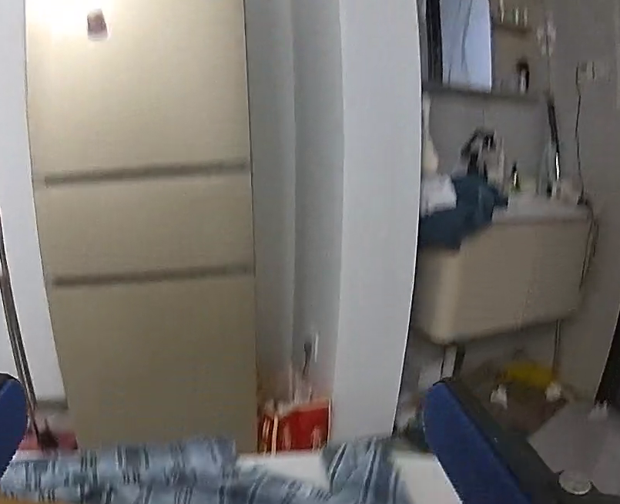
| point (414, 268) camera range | 1.39 m |
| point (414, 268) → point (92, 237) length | 0.90 m |
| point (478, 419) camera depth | 0.09 m |
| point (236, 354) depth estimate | 1.20 m |
